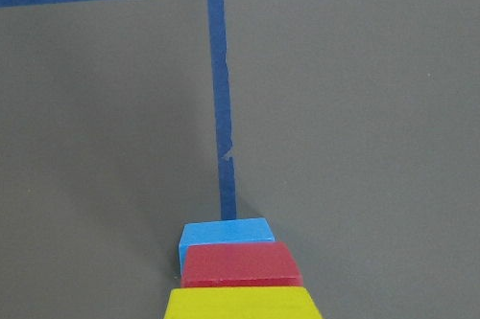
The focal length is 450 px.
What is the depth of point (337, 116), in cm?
27.3
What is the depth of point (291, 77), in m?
0.271
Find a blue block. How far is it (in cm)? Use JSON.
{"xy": [252, 230], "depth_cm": 24.7}
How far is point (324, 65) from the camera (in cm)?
27.0
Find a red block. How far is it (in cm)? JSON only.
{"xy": [248, 263], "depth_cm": 19.8}
